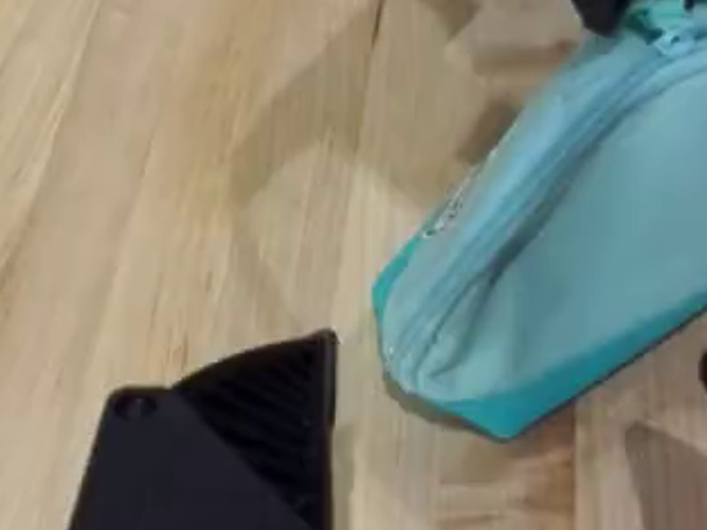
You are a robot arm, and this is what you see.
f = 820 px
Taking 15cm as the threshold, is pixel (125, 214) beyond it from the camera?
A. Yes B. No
A

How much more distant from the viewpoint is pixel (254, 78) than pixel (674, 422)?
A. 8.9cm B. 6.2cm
A

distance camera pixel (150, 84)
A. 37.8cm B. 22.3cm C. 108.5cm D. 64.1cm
A

